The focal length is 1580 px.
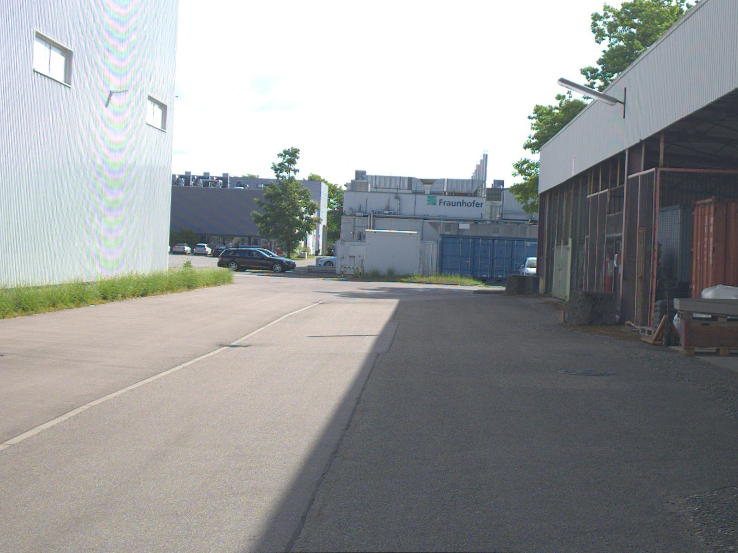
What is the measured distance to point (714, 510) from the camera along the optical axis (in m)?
9.61

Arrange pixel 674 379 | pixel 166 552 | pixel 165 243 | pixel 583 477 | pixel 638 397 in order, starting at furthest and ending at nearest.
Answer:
1. pixel 165 243
2. pixel 674 379
3. pixel 638 397
4. pixel 583 477
5. pixel 166 552

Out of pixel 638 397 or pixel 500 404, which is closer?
pixel 500 404

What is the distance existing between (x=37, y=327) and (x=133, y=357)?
5.34 m

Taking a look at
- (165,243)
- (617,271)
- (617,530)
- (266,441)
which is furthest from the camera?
(165,243)

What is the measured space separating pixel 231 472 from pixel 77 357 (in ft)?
33.5

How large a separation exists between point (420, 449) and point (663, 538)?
3.75 metres

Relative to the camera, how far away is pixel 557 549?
8242mm

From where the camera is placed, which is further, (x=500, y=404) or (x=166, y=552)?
(x=500, y=404)

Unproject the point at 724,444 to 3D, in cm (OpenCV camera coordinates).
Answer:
(293, 137, 1300)

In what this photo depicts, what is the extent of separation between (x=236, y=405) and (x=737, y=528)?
7.24 meters

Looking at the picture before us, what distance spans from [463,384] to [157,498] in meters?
8.70

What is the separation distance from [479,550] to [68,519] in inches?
97.8

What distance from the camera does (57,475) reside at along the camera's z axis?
1069cm

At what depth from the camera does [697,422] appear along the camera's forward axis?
47.9 feet

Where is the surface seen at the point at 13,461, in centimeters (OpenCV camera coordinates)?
(-255, 132, 1136)

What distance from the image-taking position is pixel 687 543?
332 inches

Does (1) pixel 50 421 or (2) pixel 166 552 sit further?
(1) pixel 50 421

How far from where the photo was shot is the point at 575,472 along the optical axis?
36.2 feet

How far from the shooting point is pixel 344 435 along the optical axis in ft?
42.9

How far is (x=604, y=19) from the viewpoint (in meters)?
71.4

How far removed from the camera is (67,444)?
1231cm

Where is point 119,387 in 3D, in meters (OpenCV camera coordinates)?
(-2.72, 1.20, 17.25)
